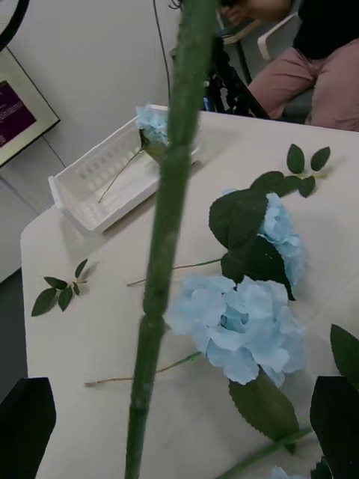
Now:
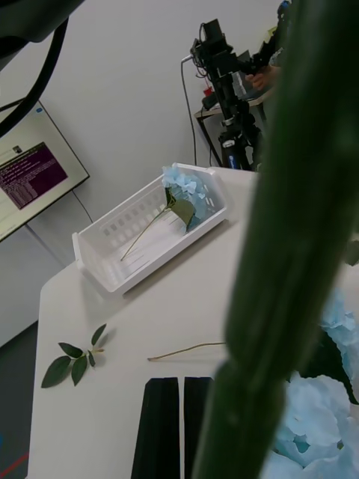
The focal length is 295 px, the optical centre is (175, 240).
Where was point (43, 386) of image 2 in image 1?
[33, 315]
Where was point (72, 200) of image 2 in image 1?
[43, 146]
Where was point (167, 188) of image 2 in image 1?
[141, 130]
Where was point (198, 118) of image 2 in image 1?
[173, 56]
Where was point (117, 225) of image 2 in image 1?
[92, 168]
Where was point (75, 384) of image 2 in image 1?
[63, 310]
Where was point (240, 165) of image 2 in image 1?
[214, 108]
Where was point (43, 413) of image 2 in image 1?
[36, 335]
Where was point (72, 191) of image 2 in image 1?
[42, 136]
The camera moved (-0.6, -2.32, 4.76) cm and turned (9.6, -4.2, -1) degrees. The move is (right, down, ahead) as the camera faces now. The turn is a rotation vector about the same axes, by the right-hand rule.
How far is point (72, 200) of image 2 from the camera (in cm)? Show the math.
In image 1: (43, 146)
Lens distortion: small
Without the rotation = (43, 146) rotated by (-9.6, 4.2, 1) degrees = (74, 198)
Parallax in x = 74 - 72 = 2 px, too small to triangulate
Depth by eye ~ 215.6 cm
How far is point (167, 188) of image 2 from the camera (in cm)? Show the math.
In image 1: (141, 130)
Lens distortion: small
Without the rotation = (141, 130) rotated by (-9.6, 4.2, 1) degrees = (165, 184)
Parallax in y = 184 - 188 = -4 px, too small to triangulate
Depth by eye ~ 77.6 cm
